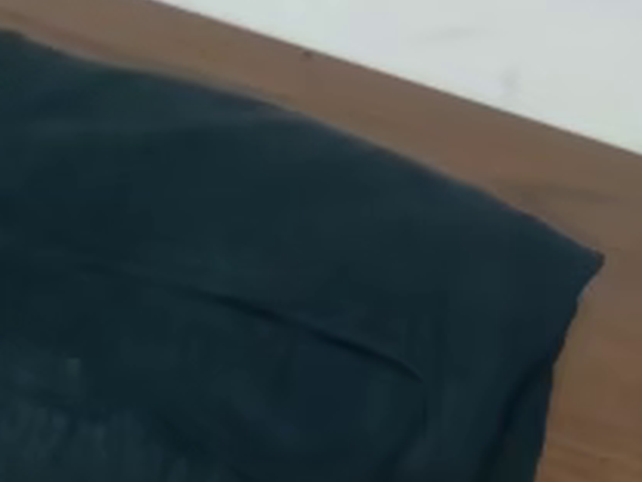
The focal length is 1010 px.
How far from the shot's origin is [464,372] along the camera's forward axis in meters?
0.33

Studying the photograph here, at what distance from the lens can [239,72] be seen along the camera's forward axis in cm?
58.0

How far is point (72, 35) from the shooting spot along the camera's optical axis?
0.58 metres

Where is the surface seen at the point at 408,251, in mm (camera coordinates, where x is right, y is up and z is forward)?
(32, -4, 360)

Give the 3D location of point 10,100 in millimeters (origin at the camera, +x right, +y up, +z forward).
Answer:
(-105, 49, 387)

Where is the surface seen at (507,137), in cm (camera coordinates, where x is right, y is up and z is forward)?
(10.8, 6.0, 57.3)

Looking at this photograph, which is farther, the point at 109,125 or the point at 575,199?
the point at 575,199

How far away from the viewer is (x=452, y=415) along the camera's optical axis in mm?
313

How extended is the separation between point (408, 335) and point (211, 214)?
0.08m

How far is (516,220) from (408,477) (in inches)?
5.67

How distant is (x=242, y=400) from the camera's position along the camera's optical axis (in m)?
0.30

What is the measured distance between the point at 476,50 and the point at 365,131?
96 millimetres

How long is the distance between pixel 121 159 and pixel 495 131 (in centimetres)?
26.8

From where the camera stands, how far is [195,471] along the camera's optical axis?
0.28 meters

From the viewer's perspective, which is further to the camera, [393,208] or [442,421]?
[393,208]

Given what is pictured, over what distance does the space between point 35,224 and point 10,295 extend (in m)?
0.03

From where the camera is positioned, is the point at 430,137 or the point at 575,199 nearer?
the point at 575,199

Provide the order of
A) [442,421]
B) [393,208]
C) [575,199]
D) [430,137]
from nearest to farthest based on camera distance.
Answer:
[442,421] → [393,208] → [575,199] → [430,137]

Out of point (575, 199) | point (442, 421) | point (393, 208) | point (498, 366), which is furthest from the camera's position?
point (575, 199)

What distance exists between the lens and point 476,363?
13.05 inches

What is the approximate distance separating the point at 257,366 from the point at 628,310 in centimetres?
20.5

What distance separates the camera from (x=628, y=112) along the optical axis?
576mm

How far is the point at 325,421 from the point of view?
0.984 ft
